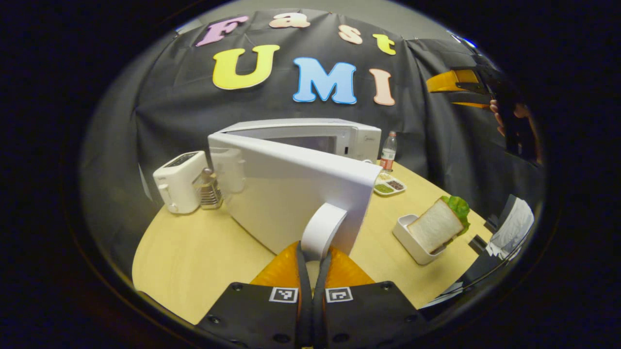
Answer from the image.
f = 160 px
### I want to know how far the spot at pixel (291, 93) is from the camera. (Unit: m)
0.642 m

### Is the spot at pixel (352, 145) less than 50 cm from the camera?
yes

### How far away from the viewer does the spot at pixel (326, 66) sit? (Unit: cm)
62.1 cm

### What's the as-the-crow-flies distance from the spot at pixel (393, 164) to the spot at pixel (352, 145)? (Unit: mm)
576 mm

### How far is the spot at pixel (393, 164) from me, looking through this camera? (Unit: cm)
82.7 cm

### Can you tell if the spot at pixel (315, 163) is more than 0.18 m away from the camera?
no

